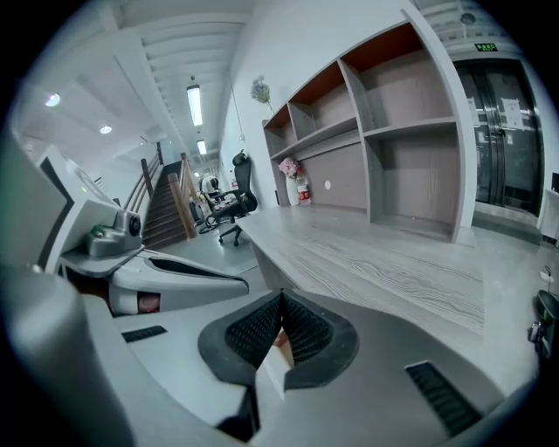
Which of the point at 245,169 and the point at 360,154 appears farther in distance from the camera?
the point at 245,169

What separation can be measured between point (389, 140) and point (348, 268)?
44.9cm

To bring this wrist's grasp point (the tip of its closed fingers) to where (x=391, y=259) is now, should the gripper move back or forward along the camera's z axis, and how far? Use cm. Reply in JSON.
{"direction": "forward", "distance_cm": 10.9}

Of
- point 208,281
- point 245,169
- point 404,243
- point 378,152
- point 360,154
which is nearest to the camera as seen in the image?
point 208,281

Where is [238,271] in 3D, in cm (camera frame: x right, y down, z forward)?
(-37.2, 40.4, 106.5)

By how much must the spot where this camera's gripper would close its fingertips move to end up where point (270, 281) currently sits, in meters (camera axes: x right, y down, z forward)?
(-0.086, 0.387, 0.868)

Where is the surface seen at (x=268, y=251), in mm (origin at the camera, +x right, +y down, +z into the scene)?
(-39, 75, 372)

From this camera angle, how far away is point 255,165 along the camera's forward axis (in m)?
1.52

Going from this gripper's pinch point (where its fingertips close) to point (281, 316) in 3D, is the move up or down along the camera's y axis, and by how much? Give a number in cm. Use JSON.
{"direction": "down", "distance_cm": 2.4}

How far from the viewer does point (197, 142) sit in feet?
10.18

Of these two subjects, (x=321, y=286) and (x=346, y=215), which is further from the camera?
(x=346, y=215)

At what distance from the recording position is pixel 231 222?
172.0 centimetres

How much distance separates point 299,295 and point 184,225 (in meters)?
2.88

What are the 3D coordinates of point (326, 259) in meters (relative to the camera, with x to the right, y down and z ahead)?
(0.097, 0.077, 0.278)

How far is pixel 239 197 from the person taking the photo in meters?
1.49

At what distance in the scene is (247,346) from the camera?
0.07 meters

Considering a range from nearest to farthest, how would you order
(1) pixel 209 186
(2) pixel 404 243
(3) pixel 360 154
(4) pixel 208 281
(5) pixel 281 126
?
(4) pixel 208 281, (2) pixel 404 243, (3) pixel 360 154, (5) pixel 281 126, (1) pixel 209 186

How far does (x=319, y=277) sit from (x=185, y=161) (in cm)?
487.6

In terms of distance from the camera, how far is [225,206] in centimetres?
151.6

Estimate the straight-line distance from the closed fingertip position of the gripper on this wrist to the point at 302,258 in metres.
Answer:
0.20

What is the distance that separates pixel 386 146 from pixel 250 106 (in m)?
1.45

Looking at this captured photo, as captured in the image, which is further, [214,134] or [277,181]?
[214,134]

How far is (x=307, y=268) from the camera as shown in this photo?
26.6 cm

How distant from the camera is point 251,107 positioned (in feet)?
3.61

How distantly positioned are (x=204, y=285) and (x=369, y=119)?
1.843 ft

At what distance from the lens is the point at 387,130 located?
240 mm

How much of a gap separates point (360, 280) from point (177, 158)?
18.165 ft
